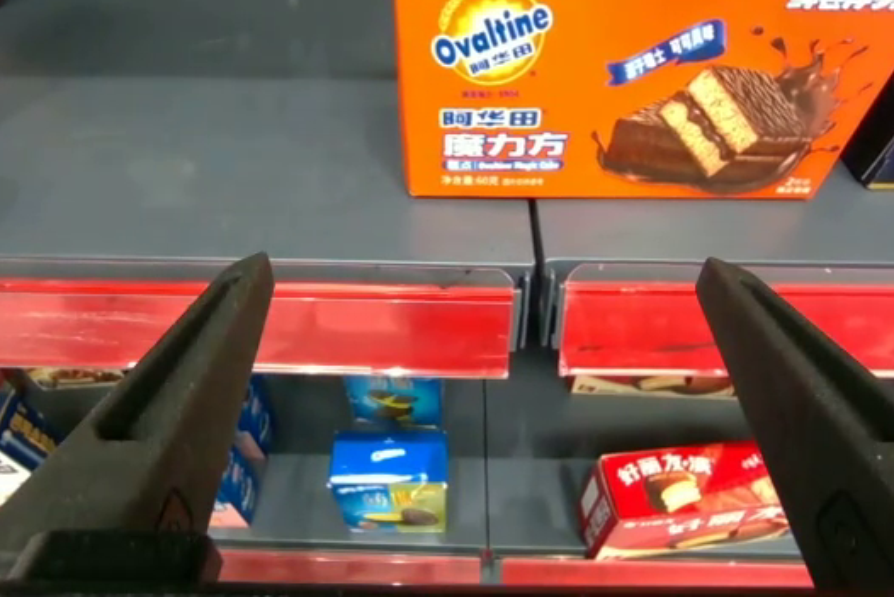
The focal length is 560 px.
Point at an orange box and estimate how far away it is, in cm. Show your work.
Position in the image: (605, 89)
Opposite edges: (400, 91), (879, 91)
Apparent size = 879 - 400 = 479 px
Actual size ≈ 17.0 cm
Depth = focal length × actual size / apparent size = 560 × 17.0 / 479 = 19.9 cm
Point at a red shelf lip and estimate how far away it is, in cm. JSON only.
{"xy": [401, 330], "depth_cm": 21.8}
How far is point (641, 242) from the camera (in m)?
0.221
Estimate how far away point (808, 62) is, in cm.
18.8
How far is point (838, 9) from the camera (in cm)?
17.5
